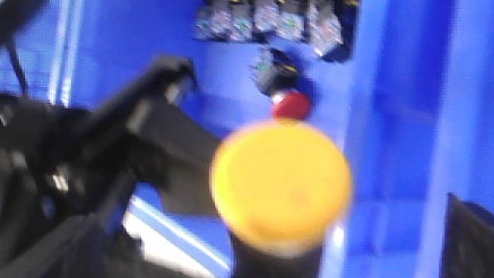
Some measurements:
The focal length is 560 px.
Measured left/right from the fingertips, the yellow button at <280, 175> sits 0.2 centimeters right.
